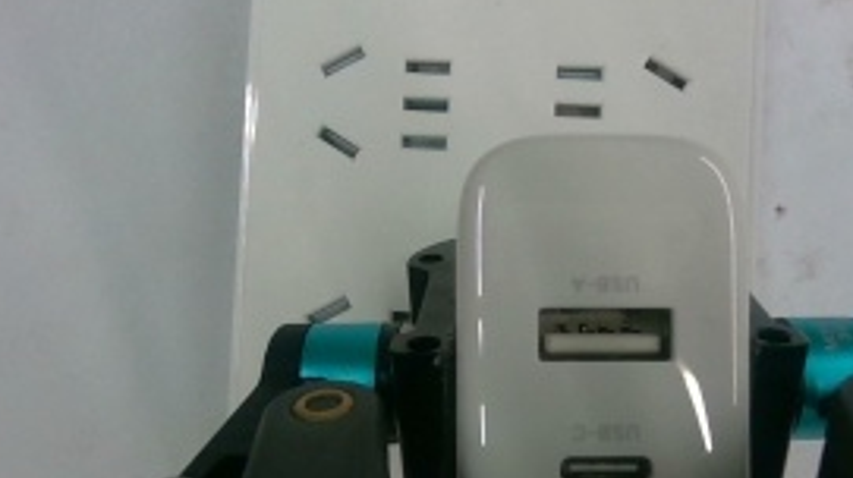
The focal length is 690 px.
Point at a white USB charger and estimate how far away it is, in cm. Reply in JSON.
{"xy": [596, 382], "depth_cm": 8.3}
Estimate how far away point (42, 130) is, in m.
0.145
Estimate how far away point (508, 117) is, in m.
0.113
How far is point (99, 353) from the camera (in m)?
0.144
